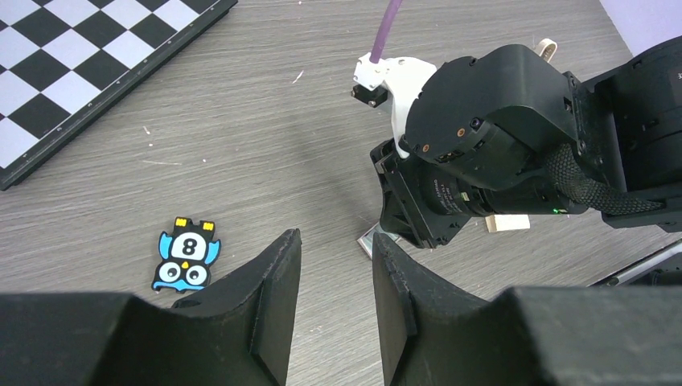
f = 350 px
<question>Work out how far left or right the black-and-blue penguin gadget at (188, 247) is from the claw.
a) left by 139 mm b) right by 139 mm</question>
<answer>a) left by 139 mm</answer>
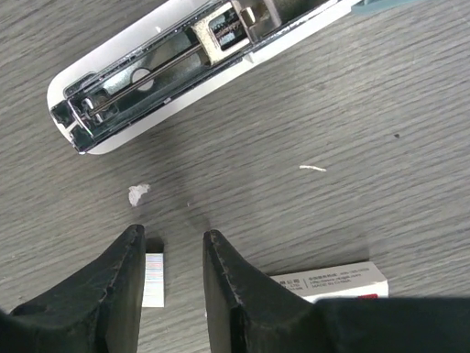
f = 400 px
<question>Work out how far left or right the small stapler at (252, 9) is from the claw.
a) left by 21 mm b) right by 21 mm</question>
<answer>b) right by 21 mm</answer>
